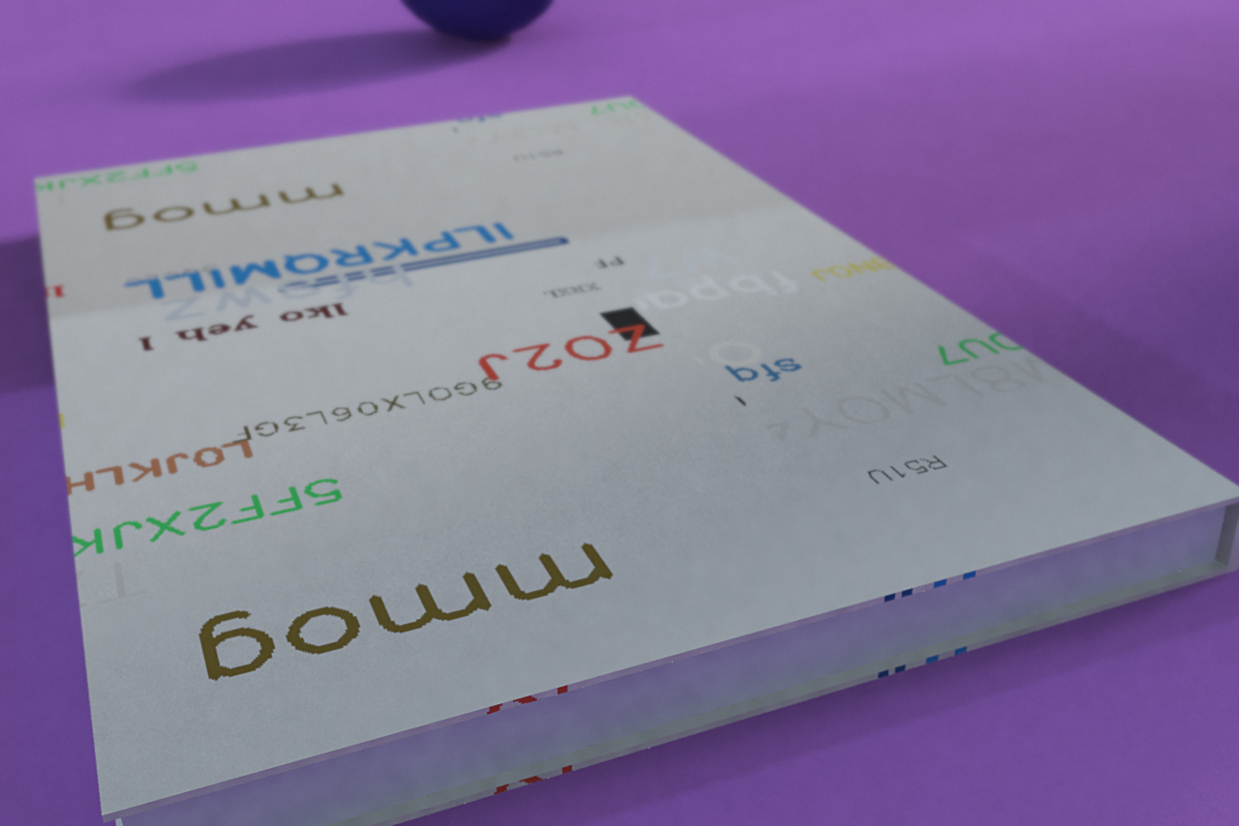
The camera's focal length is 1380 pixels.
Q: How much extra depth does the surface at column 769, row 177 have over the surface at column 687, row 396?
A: 13.1 cm.
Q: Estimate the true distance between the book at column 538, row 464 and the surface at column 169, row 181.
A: 16.0 cm.
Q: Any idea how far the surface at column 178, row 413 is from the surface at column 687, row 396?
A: 8.0 cm.
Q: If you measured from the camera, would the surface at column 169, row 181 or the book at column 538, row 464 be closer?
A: The book at column 538, row 464.
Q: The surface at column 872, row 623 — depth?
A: 17.5 cm.
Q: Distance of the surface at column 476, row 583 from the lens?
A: 17.6 cm.
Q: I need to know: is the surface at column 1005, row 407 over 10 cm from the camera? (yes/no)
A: Yes.
